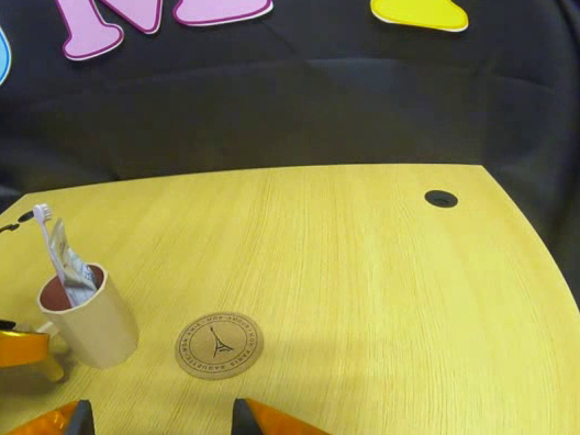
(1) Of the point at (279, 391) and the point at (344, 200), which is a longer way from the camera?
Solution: point at (344, 200)
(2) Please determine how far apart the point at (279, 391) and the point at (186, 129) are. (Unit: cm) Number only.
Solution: 52.6
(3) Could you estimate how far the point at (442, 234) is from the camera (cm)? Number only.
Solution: 43.8
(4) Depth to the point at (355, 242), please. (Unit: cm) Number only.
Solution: 44.3
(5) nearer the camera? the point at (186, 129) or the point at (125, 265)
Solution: point at (125, 265)
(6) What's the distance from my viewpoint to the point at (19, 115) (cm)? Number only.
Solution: 55.0
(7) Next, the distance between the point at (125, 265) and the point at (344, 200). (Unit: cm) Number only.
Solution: 34.1
